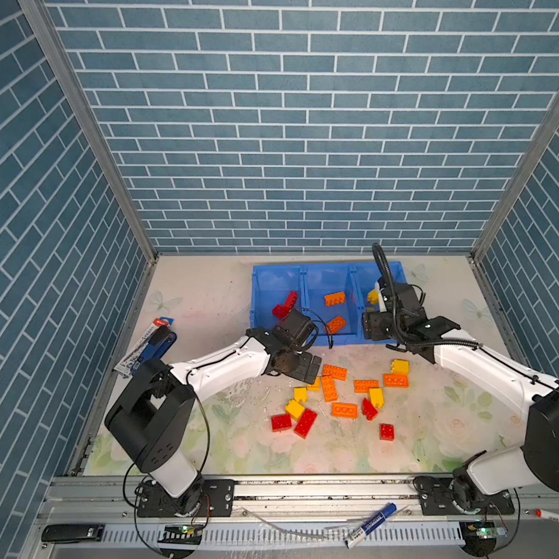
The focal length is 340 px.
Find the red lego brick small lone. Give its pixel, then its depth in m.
(386, 432), 0.836 m
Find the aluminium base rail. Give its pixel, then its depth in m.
(278, 517), 0.741 m
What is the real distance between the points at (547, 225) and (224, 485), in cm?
105.5
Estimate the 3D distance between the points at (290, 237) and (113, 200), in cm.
57.3
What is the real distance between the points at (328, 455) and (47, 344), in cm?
69.1
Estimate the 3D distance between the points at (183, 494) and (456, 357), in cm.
55.2
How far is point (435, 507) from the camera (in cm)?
74.3
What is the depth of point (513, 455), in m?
0.531
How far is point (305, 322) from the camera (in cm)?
71.2
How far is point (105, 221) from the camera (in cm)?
100.0
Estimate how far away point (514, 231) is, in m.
1.087
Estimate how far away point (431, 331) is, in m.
0.623
